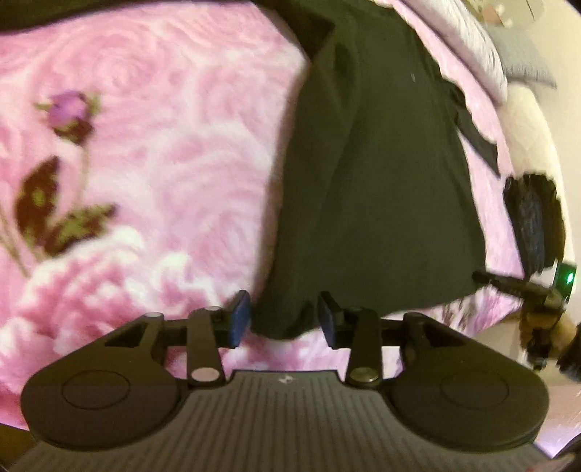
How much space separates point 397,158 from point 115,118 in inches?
11.42

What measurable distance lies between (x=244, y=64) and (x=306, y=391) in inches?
9.65

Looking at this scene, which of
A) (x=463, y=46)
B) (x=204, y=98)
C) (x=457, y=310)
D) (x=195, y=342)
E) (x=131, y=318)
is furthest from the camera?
(x=463, y=46)

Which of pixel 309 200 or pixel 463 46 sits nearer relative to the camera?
pixel 309 200

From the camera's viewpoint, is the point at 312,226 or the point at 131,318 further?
the point at 312,226

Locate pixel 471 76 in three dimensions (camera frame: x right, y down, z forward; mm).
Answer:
(819, -697, 836)

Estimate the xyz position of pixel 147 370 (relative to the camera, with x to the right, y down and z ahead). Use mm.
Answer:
(-37, 36, 58)

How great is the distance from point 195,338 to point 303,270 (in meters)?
0.118

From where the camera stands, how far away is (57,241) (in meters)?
0.109

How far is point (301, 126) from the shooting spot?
0.213m

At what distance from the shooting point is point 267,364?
6.69 inches

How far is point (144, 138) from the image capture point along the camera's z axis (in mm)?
149

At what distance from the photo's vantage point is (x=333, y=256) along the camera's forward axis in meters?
0.211

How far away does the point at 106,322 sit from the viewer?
11.9cm

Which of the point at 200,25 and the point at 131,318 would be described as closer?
the point at 131,318

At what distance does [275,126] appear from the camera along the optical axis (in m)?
0.210

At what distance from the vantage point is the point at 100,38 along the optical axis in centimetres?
13.3

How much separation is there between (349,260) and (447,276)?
201 mm

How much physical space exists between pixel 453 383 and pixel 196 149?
0.602 feet

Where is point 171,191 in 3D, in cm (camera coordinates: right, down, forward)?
(-7.1, -2.5, 15.4)

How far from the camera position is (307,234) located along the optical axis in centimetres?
19.5

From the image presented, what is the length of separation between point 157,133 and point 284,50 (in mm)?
171

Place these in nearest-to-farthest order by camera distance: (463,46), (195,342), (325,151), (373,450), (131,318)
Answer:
(373,450), (195,342), (131,318), (325,151), (463,46)
